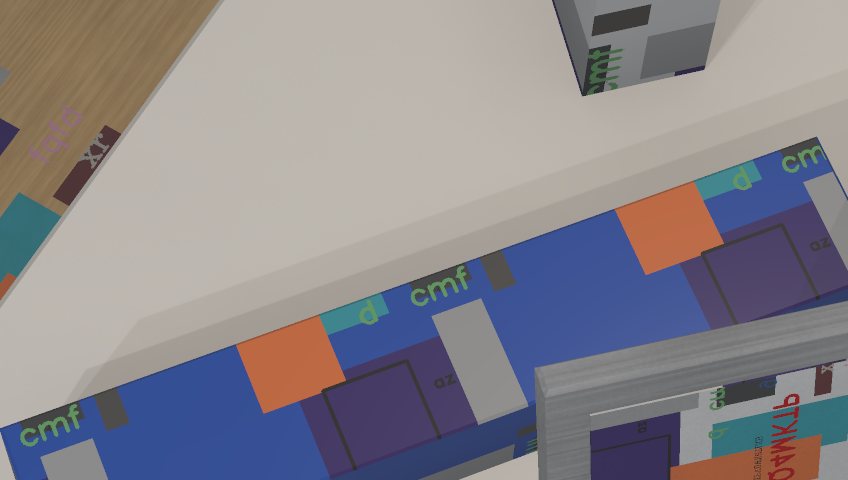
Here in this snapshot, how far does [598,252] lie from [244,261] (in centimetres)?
10.2

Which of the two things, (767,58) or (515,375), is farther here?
(767,58)

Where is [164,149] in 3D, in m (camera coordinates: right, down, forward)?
(-0.072, -0.025, 0.791)

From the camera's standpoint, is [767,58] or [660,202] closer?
[660,202]

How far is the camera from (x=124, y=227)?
0.780m

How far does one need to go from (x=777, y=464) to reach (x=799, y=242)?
6.34 inches

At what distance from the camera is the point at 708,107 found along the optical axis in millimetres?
800

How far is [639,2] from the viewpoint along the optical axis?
757 millimetres

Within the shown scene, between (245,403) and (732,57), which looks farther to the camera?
(732,57)

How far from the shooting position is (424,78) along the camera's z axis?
0.802 metres

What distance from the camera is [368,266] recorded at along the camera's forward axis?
77.7 cm

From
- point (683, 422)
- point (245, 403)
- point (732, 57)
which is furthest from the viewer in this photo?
point (732, 57)

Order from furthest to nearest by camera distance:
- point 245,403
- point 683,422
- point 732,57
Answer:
point 732,57, point 245,403, point 683,422

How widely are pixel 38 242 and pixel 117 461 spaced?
1124mm

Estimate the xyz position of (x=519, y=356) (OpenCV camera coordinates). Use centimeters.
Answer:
(2.4, 3.0, 72.6)

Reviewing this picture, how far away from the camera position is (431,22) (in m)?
0.809

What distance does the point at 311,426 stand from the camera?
28.21 inches

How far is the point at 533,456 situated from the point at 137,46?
1164 millimetres

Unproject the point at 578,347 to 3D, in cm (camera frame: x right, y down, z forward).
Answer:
(3.9, 2.7, 72.7)

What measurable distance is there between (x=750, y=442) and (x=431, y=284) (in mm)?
168

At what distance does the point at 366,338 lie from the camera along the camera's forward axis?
0.727m

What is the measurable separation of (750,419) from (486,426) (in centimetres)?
15.5

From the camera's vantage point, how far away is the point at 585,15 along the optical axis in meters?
0.769
